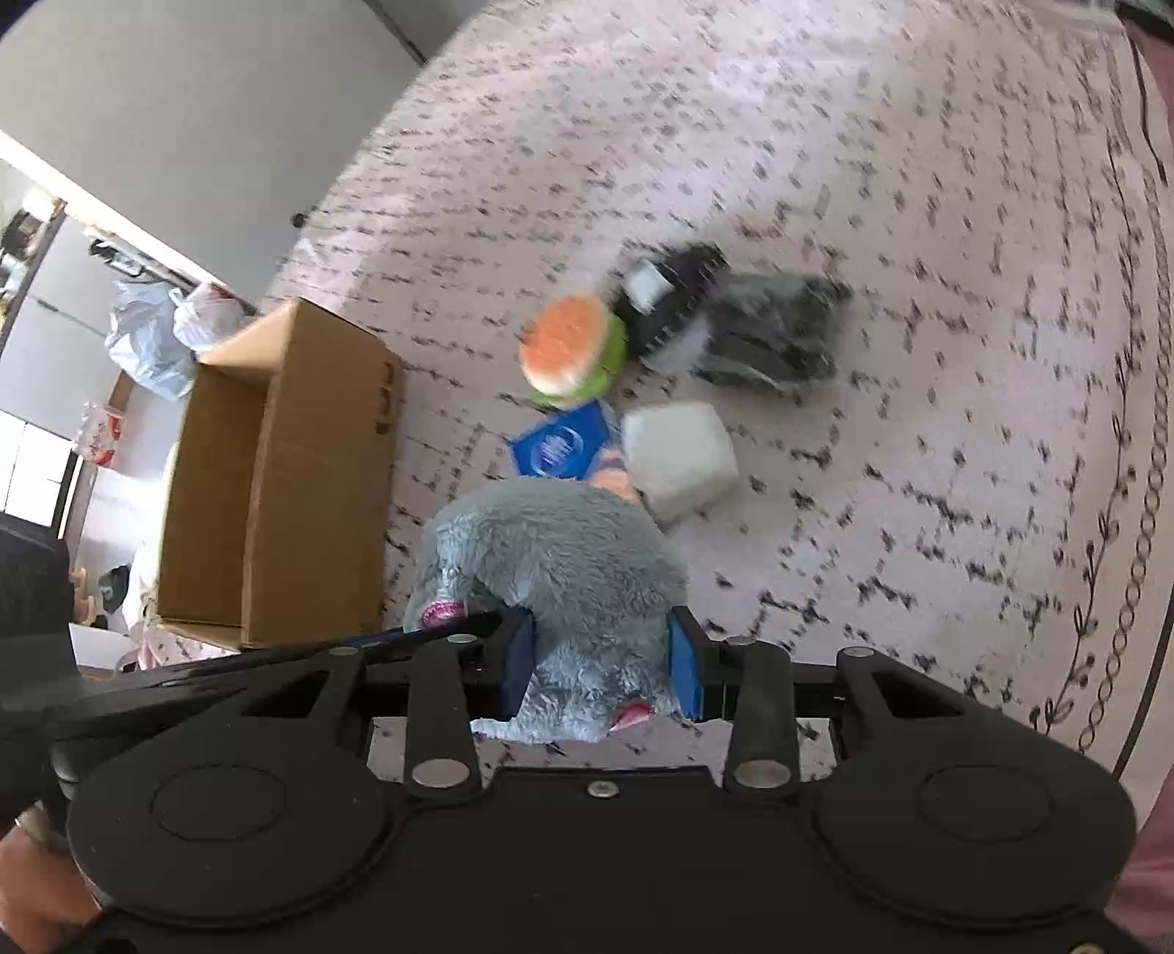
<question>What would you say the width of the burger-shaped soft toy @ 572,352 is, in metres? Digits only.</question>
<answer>0.054</answer>
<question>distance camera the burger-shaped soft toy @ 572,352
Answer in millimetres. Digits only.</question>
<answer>251</answer>
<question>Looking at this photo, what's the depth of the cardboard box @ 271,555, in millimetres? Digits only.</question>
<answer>240</answer>
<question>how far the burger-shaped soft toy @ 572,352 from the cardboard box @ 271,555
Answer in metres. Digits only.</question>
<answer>0.183</answer>
